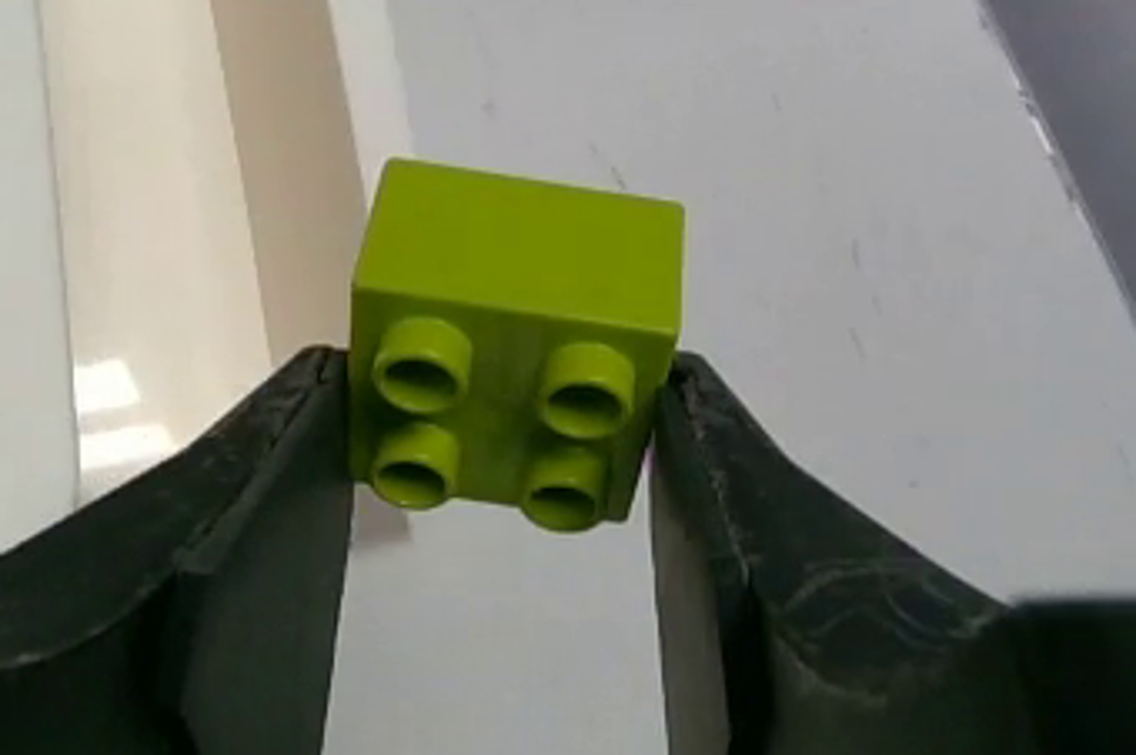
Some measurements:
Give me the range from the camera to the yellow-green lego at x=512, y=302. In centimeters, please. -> Roughly 12.5 cm.
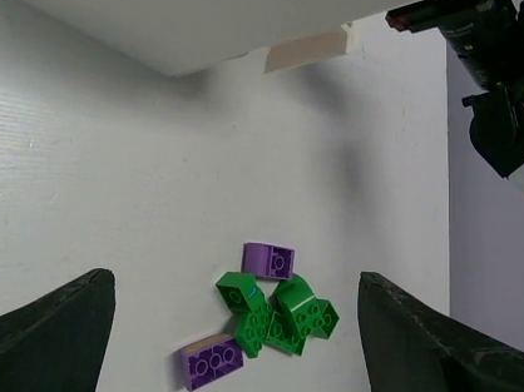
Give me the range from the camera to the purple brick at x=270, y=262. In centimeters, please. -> Roughly 47.7 cm.
